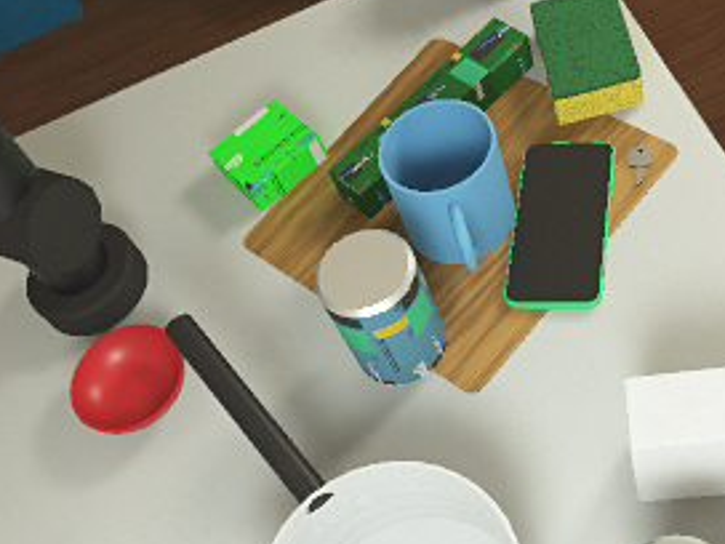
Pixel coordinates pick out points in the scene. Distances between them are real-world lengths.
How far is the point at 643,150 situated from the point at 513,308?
177 mm

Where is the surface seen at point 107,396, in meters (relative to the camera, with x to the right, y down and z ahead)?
(-0.210, 0.103, 0.886)

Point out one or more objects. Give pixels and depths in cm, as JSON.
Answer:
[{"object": "box", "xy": [702, 433], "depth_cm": 62.7}]

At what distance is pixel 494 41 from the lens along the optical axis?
0.937 metres

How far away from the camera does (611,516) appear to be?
27.91 inches

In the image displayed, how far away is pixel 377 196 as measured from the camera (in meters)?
0.904

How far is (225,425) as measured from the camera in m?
0.843

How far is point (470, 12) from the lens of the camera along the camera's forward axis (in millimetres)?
1020

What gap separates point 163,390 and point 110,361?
56mm

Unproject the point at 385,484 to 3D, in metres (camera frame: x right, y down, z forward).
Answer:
(0.015, 0.142, 0.696)

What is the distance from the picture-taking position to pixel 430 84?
930 mm

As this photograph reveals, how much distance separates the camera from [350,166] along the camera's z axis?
0.905 metres

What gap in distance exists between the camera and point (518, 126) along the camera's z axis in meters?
0.926
